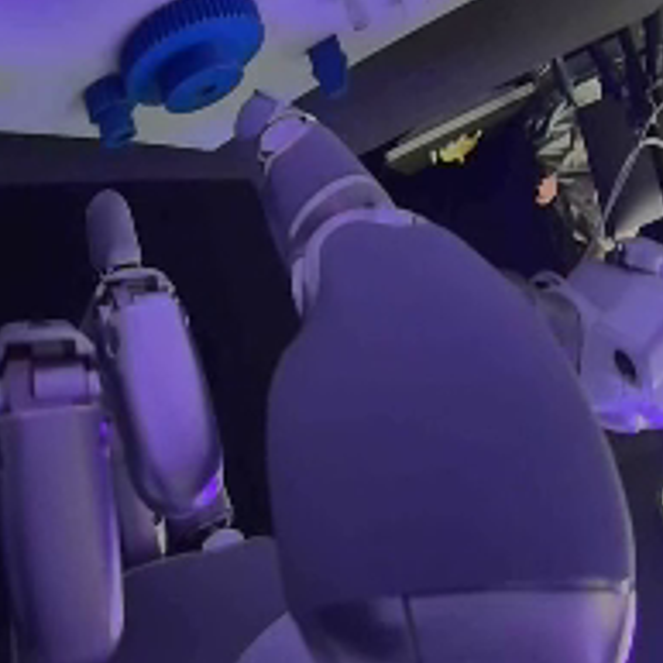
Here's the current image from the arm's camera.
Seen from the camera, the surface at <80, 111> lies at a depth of 6.9 inches.
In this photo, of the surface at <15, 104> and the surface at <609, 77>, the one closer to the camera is the surface at <15, 104>.
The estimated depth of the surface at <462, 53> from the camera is 14.6 inches.
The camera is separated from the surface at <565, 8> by 13.8 inches.
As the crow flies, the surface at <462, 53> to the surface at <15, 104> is 13.9 inches.
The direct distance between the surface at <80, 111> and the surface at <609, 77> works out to 34.2 inches.
